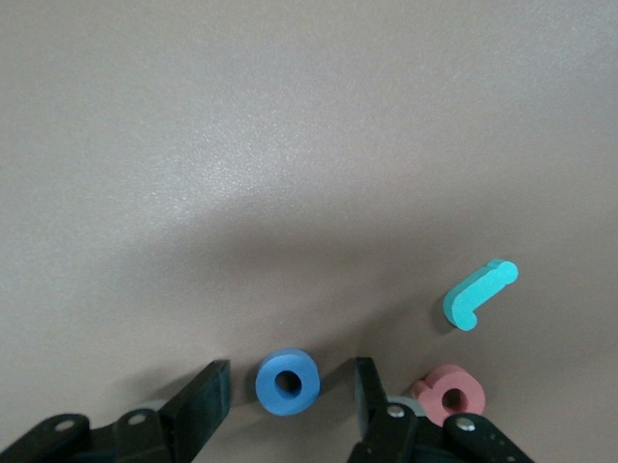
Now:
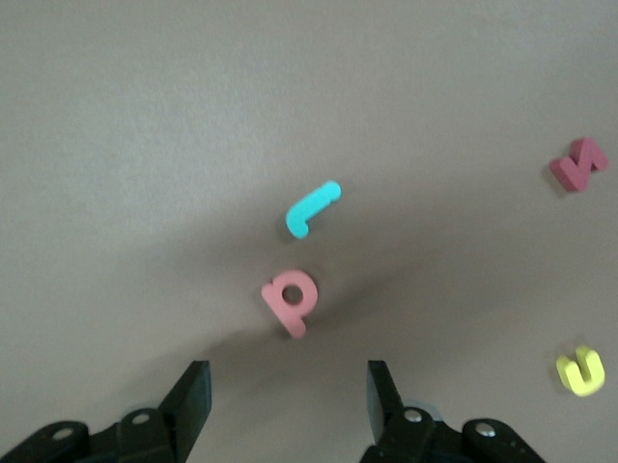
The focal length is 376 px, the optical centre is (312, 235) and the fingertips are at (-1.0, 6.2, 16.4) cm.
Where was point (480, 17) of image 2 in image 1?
out of view
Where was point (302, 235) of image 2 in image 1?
[469, 328]
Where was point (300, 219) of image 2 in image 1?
[468, 307]
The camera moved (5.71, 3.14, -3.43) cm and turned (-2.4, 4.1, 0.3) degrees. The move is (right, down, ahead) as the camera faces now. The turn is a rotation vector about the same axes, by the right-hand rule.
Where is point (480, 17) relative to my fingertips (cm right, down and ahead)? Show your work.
Same point in image 1: out of view, so can't triangulate
Depth by eye ≈ 19.4 cm
Right of the camera ≈ 8.8 cm
Down from the camera ≈ -11.4 cm
Offset = (right, down, depth) − fingertips = (8.8, -11.4, 19.4) − (-1.0, 6.2, 16.4) = (9.8, -17.6, 3.0) cm
Between the fingers? no
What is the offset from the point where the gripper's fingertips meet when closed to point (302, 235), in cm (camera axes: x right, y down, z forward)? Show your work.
Same point in image 1: (469, 328)
Lens distortion: small
Without the rotation = (469, 328) rotated by (2.4, -4.1, -0.3) degrees = (437, 308)
Shift in x = 437 − 302 = 135 px
Pixels from centre = 437 − 312 = 125 px
Depth = (focal length × move right − pixels from centre × move ahead) ÷ shift = (376 × 5.71 − 125 × (-3.43)) ÷ 135 = (2146.96 − (-428.75)) ÷ 135 = 2575.71 ÷ 135 = 19.1 cm
Right of the camera = (x − centre x) × depth ÷ focal length = (302 − 312) × 19.1 ÷ 376 = -0.5 cm
Down from the camera = (y − centre y) × depth ÷ focal length = (235 − 235) × 19.1 ÷ 376 = 0.0 cm
Offset = (right, down, depth) − fingertips = (-0.5, 0.0, 19.1) − (-1.0, 6.2, 16.4) = (0.5, -6.2, 2.7) cm
Between the fingers? no
